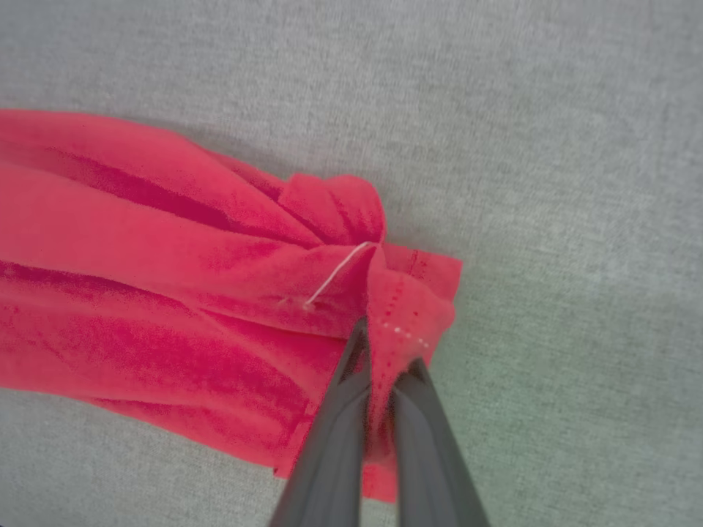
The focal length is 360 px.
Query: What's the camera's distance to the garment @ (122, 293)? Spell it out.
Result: one hundred forty-eight millimetres
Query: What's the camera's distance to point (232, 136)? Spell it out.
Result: one hundred forty-eight millimetres
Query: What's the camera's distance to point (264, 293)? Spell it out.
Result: one hundred thirty millimetres
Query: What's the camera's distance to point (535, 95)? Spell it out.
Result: one hundred twenty-nine millimetres
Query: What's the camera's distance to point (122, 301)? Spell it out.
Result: one hundred forty-eight millimetres
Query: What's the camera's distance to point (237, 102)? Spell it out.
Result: one hundred forty-eight millimetres
